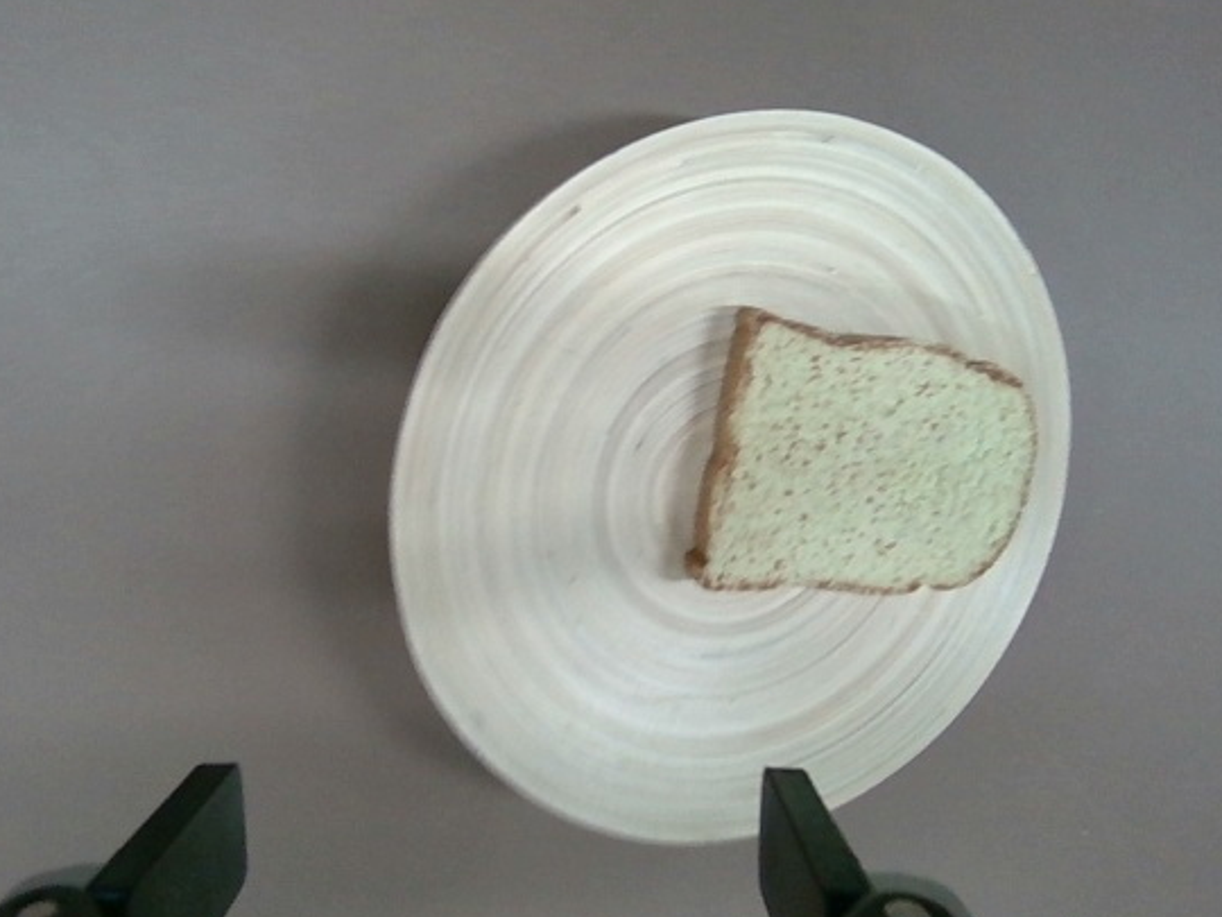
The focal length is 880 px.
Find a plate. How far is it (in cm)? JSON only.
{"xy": [627, 693], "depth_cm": 38.2}
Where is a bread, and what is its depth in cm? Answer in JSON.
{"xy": [870, 467], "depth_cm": 37.2}
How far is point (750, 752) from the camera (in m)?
0.399
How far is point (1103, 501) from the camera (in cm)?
46.6
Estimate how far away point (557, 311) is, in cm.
32.4
